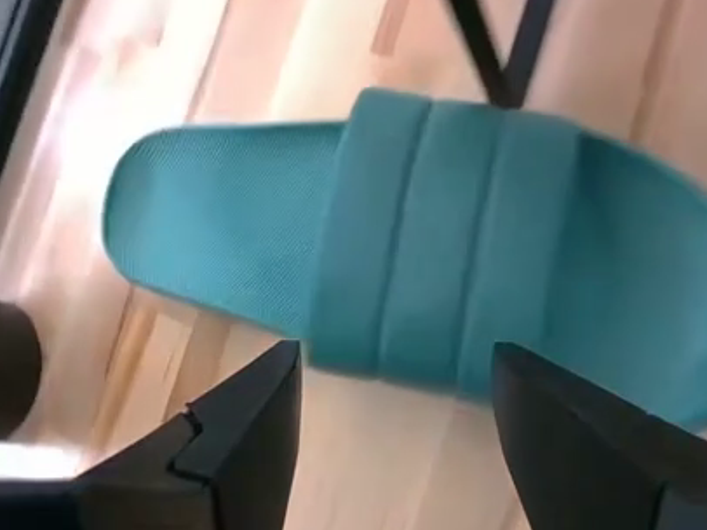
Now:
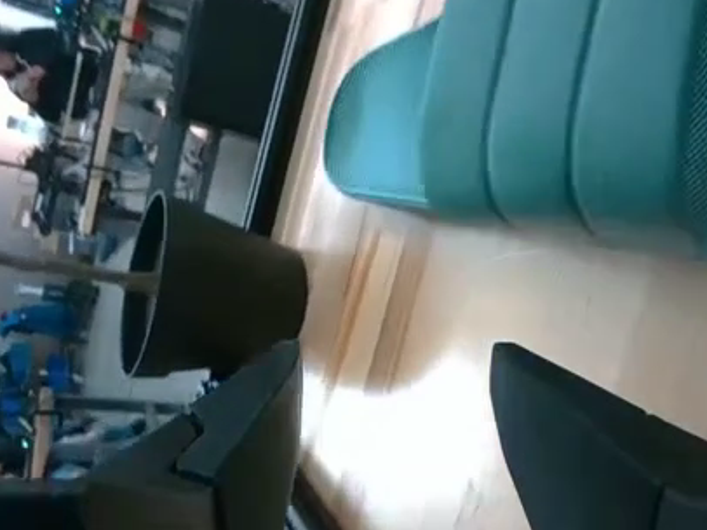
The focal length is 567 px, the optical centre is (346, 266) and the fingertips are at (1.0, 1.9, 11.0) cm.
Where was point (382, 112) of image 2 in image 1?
[178, 199]
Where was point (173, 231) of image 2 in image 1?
out of view
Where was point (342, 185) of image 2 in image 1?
[127, 272]
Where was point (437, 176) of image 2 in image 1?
[325, 322]
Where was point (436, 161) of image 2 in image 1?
[328, 309]
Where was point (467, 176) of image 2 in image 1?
[356, 327]
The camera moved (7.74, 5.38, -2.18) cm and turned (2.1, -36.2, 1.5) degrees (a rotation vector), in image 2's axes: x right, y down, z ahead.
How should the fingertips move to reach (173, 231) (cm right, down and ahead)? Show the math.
Match in image 1: out of view, so can't triangulate
Depth ≈ 33.7 cm
Right of the camera = (x - centre x) · depth / focal length = (173 - 346) · 33.7 / 567 = -10.3 cm
Down from the camera = (y - centre y) · depth / focal length = (231 - 266) · 33.7 / 567 = -2.1 cm
Offset = (right, down, depth) - fingertips = (-10.3, -2.1, 33.7) - (1.0, 1.9, 11.0) = (-11.3, -4.0, 22.7) cm
Is that point where the fingertips would close? no
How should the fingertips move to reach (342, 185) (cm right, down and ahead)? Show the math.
Match in image 1: (127, 272)
Lens distortion: small
Without the rotation = (127, 272) rotated by (-2.1, 36.2, -1.5) degrees = (499, 294)
Parallax in x = 499 - 342 = 157 px
Pixels from centre = 499 - 346 = 153 px
Depth = (focal length · move right - pixels from centre · move ahead) / parallax = (567 · 7.74 - 153 · (-2.18)) / 157 = (4388.58 - (-333.54)) / 157 = 4722.12 / 157 = 30.1 cm
Right of the camera = (x - centre x) · depth / focal length = (342 - 346) · 30.1 / 567 = -0.2 cm
Down from the camera = (y - centre y) · depth / focal length = (185 - 266) · 30.1 / 567 = -4.3 cm
Offset = (right, down, depth) - fingertips = (-0.2, -4.3, 30.1) - (1.0, 1.9, 11.0) = (-1.2, -6.2, 19.1) cm
Is that point where the fingertips would close? no
